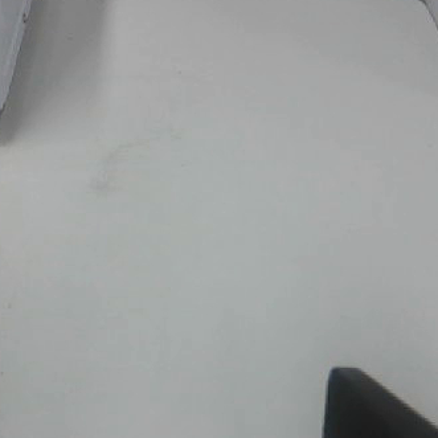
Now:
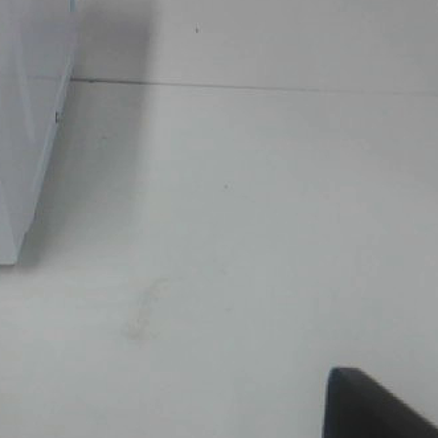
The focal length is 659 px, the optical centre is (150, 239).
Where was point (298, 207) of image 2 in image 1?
[245, 86]
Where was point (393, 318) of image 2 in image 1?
[326, 166]
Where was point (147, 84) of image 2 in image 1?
out of view
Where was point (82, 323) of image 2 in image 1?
[55, 181]
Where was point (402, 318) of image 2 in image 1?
[334, 166]
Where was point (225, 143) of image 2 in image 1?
[180, 38]
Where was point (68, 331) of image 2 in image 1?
[42, 188]
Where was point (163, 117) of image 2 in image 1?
[123, 19]
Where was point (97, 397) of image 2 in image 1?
[69, 235]
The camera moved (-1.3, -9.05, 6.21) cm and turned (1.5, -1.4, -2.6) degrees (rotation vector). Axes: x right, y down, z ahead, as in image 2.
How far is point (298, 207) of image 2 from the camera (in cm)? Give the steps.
Match in image 1: (245, 86)
Lens distortion: small
With the camera's turn undone = (245, 86) rotated by (-1.5, 1.4, 2.6) degrees = (267, 108)
Shift in y = 108 - 207 = -99 px
Pixels from centre = 108 - 239 = -131 px
Depth = (focal length * move down - pixels from centre * move ahead) / shift = (659 * (-9.05) - (-131) * 6.21) / (-99) = (-5963.95 - (-813.51)) / (-99) = -5150.44 / (-99) = 52.0 cm
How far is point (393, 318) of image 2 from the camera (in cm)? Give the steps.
Match in image 1: (326, 166)
Lens distortion: small
With the camera's turn undone = (326, 166) rotated by (-1.5, 1.4, 2.6) degrees = (346, 191)
Shift in y = 191 - 318 = -127 px
Pixels from centre = 191 - 239 = -48 px
Depth = (focal length * move down - pixels from centre * move ahead) / shift = (659 * (-9.05) - (-48) * 6.21) / (-127) = (-5963.95 - (-298.08)) / (-127) = -5665.87 / (-127) = 44.6 cm
